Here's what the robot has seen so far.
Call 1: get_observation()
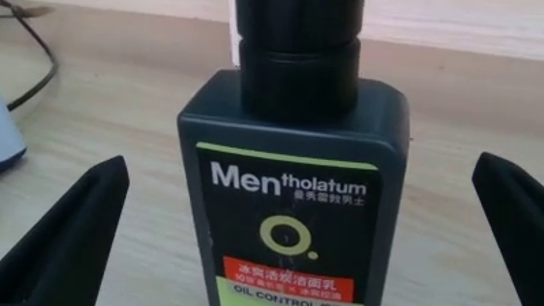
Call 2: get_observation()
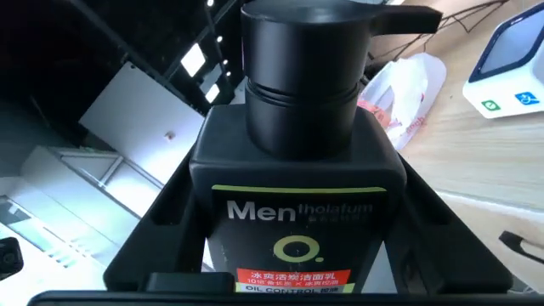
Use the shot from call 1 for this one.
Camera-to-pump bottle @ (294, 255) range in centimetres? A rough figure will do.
Its depth is about 14 cm.
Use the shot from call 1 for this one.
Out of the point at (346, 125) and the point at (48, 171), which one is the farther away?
The point at (48, 171) sits farther back.
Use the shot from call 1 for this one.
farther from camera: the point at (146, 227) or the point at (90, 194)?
The point at (146, 227) is farther.
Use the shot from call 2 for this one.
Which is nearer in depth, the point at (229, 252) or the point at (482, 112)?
The nearer one is the point at (229, 252).
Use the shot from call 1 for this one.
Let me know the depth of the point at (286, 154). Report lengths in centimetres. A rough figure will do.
The point at (286, 154) sits about 12 cm away.
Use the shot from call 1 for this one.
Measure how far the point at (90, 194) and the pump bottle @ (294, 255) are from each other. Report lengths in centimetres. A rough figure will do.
approx 7 cm
